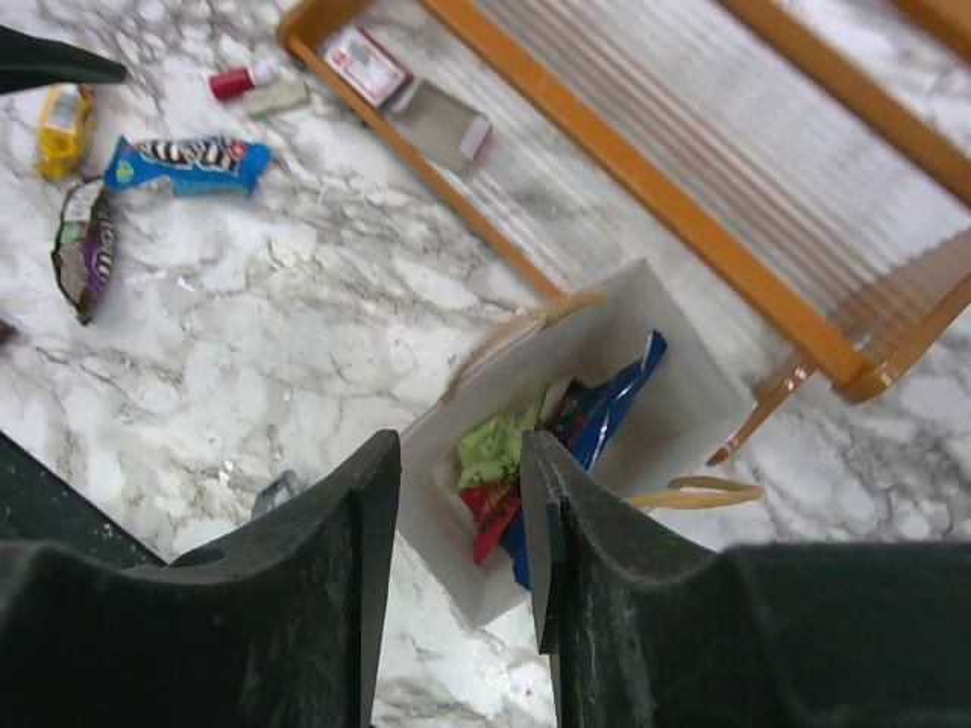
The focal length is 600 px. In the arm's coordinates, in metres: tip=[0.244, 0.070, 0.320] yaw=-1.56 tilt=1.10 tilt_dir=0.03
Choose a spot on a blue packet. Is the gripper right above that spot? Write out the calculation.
Blue packet: pixel (201, 166)
Spot straight below the gripper: (484, 475)
Gap right in the image ≈ -0.219 m
Gap up in the image ≈ 0.238 m
Image right, in the arm's axes = (cos(yaw), sin(yaw)) = (cos(-1.56), sin(-1.56)) = (0.011, -1.000)
Image up, in the arm's axes = (-sin(yaw), cos(yaw)) = (1.000, 0.011)
Move = gap right · image right + gap up · image up = -0.219 · (0.011, -1.000) + 0.238 · (1.000, 0.011) = (0.236, 0.222) m
Goal = tip + move = (0.244, 0.070) + (0.236, 0.222) = (0.480, 0.292) m
Length of the move = √(0.236² + 0.222²) = 0.324 m
Lined up (within 0.02 m)? 0.324 ≥ 0.02, so no
